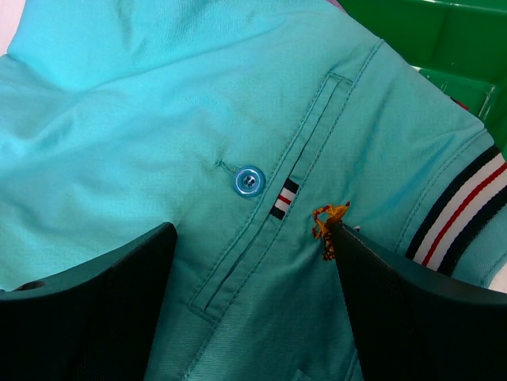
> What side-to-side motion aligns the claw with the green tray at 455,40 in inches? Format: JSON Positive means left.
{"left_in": -5.0}
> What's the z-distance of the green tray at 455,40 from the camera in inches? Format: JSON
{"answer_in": 7.5}
